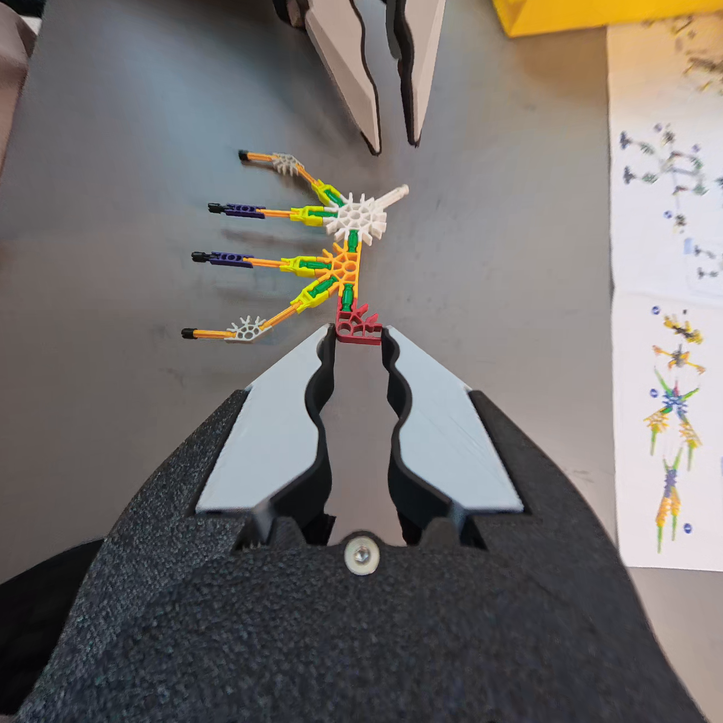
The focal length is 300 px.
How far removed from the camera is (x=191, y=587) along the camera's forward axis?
1.88 inches

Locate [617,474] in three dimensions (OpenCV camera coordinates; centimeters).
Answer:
(17.1, 7.5, 20.3)

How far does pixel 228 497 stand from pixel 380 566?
3.5 cm

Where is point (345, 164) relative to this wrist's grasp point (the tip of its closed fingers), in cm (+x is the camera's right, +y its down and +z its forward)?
(-1.1, -12.1, 5.6)

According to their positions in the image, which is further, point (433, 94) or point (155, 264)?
point (433, 94)

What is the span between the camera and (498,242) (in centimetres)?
21.6

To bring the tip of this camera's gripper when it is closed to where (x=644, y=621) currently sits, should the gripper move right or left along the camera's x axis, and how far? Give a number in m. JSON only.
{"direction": "right", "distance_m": 0.045}

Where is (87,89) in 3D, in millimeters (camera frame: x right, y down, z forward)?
(-172, -171, 191)

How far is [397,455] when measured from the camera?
2.93 inches

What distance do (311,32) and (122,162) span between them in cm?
13.4

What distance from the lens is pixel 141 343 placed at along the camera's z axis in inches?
6.83

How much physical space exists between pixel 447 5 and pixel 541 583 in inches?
14.70

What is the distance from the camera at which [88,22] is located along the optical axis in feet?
0.646

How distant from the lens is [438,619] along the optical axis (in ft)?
0.147

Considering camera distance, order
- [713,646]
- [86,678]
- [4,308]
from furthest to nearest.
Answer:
[713,646], [4,308], [86,678]

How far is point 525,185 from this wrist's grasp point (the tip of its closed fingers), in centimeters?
18.5

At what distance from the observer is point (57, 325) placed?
0.169 m

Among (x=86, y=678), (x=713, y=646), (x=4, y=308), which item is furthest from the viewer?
(x=713, y=646)

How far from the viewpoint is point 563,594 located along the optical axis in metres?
0.051

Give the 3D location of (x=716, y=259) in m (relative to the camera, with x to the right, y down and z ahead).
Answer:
(0.282, -0.081, 0.241)

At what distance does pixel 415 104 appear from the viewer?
0.538ft

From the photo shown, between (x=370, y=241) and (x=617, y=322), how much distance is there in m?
0.192

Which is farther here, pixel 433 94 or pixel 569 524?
pixel 433 94

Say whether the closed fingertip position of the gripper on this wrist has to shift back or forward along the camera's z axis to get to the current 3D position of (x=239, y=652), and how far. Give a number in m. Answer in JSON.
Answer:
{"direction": "back", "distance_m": 0.111}

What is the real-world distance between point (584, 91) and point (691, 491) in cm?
31.6

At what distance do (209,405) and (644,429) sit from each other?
0.938 ft
